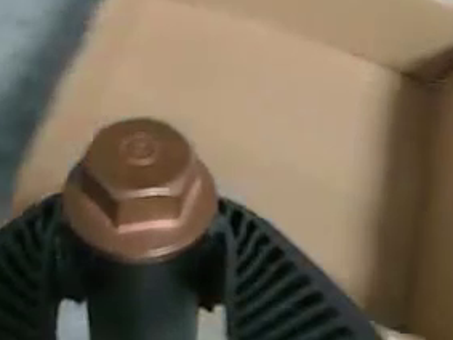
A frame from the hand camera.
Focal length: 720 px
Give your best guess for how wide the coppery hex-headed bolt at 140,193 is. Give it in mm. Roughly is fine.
Maybe 21 mm.

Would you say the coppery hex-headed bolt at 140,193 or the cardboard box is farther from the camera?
Looks like the cardboard box.

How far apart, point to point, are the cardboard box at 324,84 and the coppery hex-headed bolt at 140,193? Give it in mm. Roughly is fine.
240 mm

